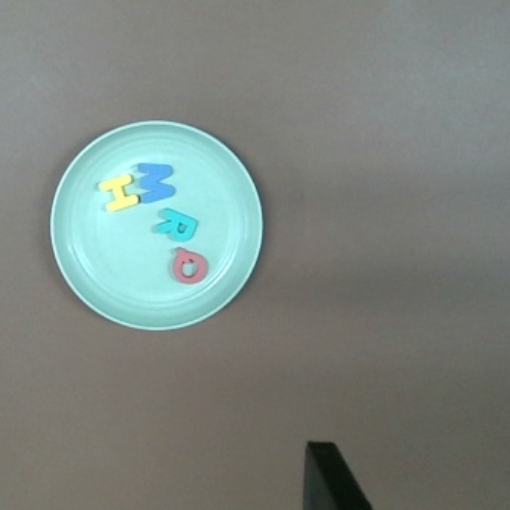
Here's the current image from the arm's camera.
Question: Test: the mint plate at 117,276 width greater than 40 cm?
Answer: No.

Question: the depth at the mint plate at 117,276 (cm)? No need to be exact. Leave out the unit.
Answer: 59

